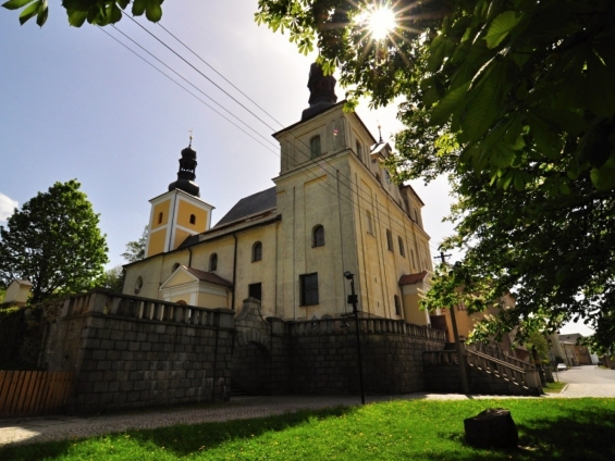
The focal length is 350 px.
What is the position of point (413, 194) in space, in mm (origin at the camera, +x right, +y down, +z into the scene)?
(10744, -3719, 35981)

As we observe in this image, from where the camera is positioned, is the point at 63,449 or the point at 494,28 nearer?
the point at 494,28

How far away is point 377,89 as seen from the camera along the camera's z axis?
22.1ft

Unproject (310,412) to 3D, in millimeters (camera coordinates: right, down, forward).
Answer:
(72, 4801, 9141)

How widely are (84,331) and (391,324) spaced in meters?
12.5

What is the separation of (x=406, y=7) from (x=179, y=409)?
1124cm

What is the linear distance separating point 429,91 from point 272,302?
22.2 metres

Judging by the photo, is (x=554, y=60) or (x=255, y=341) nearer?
(x=554, y=60)

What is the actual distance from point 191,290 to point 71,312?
531 inches

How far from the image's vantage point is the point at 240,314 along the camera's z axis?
1462 cm

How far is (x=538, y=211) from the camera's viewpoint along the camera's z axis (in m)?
6.19

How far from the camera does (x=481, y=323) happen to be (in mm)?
11047

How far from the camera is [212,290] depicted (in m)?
24.5

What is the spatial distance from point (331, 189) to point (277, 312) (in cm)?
887

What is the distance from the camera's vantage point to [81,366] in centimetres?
906

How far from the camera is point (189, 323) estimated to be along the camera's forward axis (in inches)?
475

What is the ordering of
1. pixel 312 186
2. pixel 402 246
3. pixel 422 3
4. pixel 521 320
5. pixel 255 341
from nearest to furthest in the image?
pixel 422 3, pixel 521 320, pixel 255 341, pixel 312 186, pixel 402 246

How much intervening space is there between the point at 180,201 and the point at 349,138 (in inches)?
832

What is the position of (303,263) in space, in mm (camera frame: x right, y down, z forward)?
(-317, 2161, 22504)

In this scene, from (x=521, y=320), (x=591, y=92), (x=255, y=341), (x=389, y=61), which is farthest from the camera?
(x=255, y=341)

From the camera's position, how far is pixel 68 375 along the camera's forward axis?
889 centimetres

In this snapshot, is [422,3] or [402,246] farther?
[402,246]

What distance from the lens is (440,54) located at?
64.5 inches
